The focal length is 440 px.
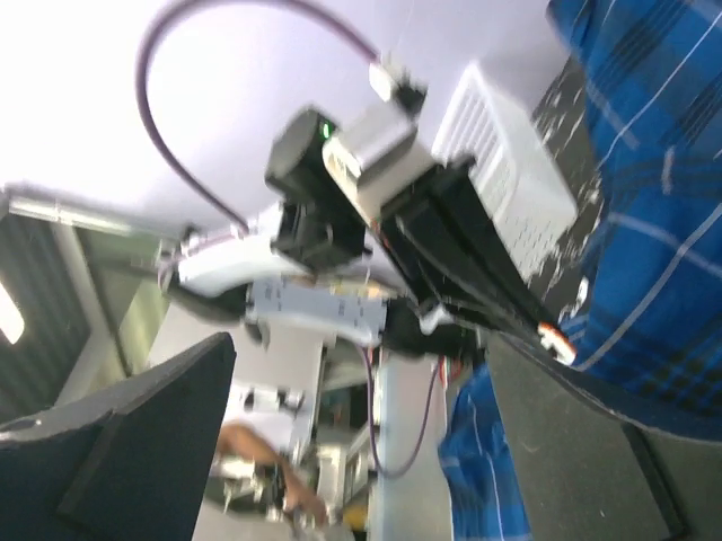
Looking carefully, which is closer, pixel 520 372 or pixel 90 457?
pixel 90 457

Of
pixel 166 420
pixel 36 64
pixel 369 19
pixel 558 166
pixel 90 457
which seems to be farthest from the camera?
pixel 36 64

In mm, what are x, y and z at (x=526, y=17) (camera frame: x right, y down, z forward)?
(225, -361, 611)

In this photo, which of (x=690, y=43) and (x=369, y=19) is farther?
(x=369, y=19)

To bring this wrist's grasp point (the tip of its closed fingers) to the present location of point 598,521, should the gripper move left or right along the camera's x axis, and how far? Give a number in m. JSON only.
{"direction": "right", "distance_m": 0.044}

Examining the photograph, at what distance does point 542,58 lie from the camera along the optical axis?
0.653 m

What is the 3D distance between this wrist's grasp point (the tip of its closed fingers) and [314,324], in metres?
0.494

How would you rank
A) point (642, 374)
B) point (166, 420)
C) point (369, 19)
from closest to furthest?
point (166, 420) < point (642, 374) < point (369, 19)

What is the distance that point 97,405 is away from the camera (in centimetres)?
8.2

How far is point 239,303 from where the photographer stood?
0.600 meters

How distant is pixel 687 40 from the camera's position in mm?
369

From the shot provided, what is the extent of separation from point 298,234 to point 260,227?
7.7 cm

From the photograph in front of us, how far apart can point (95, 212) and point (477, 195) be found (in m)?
0.976

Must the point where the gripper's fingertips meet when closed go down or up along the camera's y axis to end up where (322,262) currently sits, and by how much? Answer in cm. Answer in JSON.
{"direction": "up", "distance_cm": 3.2}

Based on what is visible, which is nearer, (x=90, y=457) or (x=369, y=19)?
(x=90, y=457)

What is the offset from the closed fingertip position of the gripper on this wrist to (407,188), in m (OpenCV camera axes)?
(0.027, -0.071, 0.114)

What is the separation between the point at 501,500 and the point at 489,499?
0.080 ft

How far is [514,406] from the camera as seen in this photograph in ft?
0.403

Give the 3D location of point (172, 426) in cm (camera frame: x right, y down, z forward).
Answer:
(-4.4, 3.5, 10.0)

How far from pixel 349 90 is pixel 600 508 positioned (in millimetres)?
731

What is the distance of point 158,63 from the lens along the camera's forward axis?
2.301 feet

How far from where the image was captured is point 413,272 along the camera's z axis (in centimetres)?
29.8

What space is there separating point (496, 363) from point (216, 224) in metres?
0.929

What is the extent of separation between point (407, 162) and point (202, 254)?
336 millimetres

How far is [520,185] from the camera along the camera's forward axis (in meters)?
0.443

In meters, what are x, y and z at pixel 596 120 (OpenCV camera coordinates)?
(0.244, -0.164, 0.462)

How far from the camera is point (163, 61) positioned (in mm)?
699
